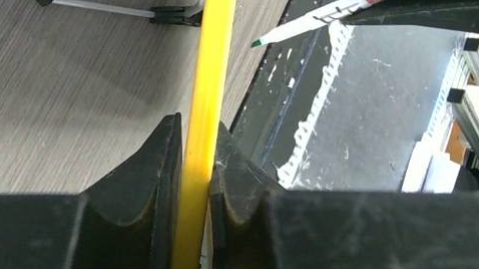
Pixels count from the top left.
Estimate the left/right move needed to align the gripper with the marker. Measure in cm. Use a full sentence. -> To line the gripper up with the marker, it needs to move 8.5cm right.
How far should I advance the hand so its fingertips are level with the marker in cm? Use a full sentence. -> The approach depth from the fingertips to the marker is about 10.1cm.
